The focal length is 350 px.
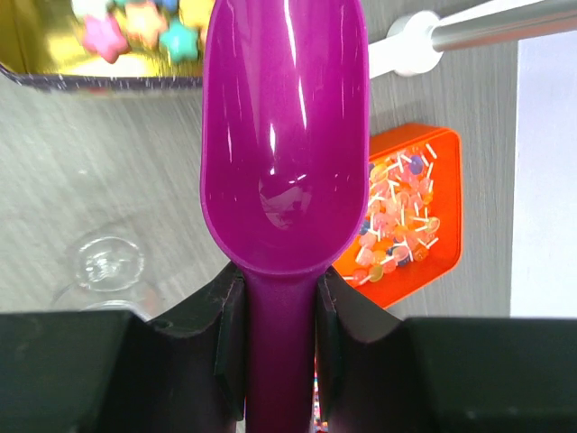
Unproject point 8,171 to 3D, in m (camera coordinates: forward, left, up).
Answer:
(0.267, 0.215, 0.034)

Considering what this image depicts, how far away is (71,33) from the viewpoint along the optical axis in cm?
22.6

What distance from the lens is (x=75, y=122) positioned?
27.6 cm

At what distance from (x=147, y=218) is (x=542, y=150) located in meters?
0.52

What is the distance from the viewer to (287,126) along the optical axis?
0.420 feet

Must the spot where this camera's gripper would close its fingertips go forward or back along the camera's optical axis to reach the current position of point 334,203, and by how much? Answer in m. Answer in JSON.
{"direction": "back", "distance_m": 0.024}

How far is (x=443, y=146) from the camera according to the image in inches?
15.90

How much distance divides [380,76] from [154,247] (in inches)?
11.53

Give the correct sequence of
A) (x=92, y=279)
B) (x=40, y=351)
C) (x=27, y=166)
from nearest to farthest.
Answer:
(x=40, y=351) < (x=27, y=166) < (x=92, y=279)

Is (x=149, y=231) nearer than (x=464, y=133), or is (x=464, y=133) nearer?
(x=149, y=231)

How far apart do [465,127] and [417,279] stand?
0.681 ft

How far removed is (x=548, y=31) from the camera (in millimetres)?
249

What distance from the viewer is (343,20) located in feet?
0.37

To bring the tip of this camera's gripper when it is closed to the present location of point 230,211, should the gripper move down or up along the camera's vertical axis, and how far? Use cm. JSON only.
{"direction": "up", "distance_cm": 2.0}

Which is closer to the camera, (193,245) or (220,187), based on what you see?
(220,187)

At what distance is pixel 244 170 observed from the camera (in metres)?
0.13

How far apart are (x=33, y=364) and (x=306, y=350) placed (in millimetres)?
90

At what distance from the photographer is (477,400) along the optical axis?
0.03m

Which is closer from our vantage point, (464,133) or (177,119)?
(177,119)

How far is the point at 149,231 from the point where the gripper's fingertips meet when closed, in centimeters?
22.0

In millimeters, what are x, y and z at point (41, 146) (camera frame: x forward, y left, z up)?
(271, 193, 54)

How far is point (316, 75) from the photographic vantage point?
0.394 feet

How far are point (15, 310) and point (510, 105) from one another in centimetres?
61.7

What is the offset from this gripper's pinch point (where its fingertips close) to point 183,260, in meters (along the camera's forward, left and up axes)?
(0.202, 0.103, -0.026)

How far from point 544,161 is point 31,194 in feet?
1.98

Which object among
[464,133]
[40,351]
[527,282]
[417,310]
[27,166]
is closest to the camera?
[40,351]

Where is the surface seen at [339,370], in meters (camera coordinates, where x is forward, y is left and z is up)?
(0.064, -0.009, -0.028)
